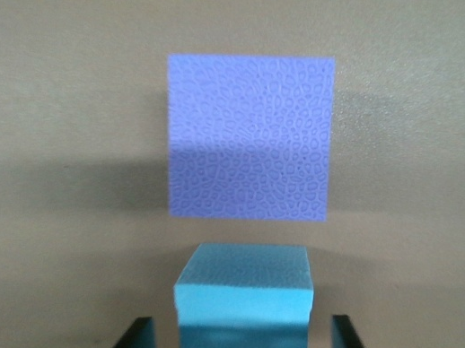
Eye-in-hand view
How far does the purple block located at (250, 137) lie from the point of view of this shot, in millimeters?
Approx. 120 millimeters.

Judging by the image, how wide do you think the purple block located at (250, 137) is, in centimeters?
Approx. 5.5 centimeters.

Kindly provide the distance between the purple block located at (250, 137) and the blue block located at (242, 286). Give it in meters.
Approx. 0.057 meters.

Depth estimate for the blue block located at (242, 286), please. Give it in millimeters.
Approx. 135 millimeters.

